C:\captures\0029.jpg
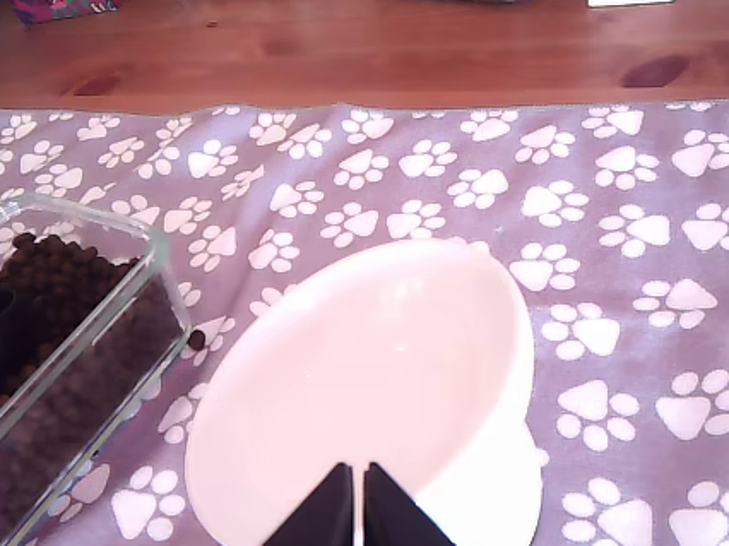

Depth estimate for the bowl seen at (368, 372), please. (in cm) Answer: 26.5 centimeters.
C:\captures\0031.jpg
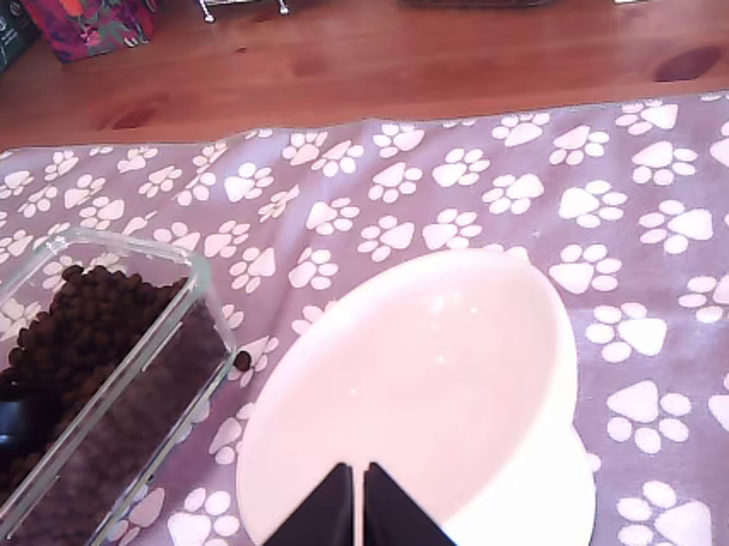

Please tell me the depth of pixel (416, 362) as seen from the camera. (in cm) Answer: 27.1 centimeters.
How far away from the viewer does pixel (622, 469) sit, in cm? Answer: 28.8 centimeters.
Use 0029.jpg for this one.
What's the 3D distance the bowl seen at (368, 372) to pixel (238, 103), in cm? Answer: 31.7 centimeters.
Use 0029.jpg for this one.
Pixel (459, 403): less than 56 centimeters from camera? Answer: Yes.
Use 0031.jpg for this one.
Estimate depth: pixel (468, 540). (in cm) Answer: 20.9 centimeters.
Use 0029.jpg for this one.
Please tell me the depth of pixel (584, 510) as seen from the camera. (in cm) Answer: 27.8 centimeters.
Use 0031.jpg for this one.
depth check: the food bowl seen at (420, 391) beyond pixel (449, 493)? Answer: Yes.
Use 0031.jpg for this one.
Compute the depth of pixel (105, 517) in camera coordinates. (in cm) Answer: 33.5 centimeters.
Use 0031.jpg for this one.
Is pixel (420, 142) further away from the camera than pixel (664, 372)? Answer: Yes.
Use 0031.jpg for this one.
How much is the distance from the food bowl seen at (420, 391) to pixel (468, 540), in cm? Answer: 6.3 centimeters.
